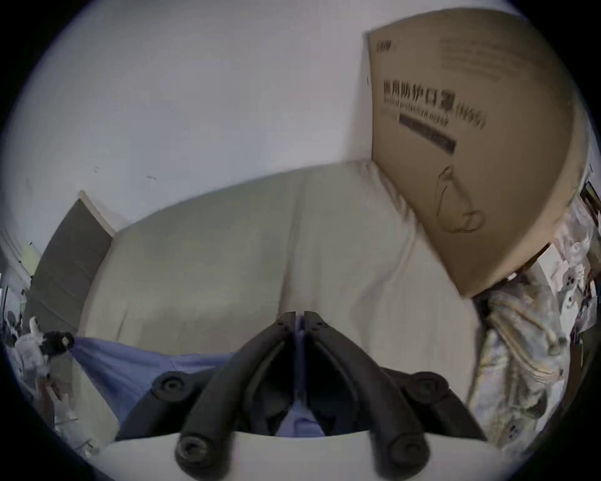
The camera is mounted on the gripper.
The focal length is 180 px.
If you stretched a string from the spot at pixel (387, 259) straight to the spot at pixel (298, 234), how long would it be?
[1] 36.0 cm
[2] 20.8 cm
[2] 20.8 cm
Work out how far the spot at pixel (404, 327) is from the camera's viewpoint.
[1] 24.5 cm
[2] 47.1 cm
[1] 24.5 cm
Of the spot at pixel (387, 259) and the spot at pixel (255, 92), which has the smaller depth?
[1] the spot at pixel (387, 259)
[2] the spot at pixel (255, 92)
[1] the spot at pixel (387, 259)
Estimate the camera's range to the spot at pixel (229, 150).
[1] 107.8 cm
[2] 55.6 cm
[2] 55.6 cm
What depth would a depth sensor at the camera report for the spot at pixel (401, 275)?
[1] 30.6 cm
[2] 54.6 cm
[1] 30.6 cm
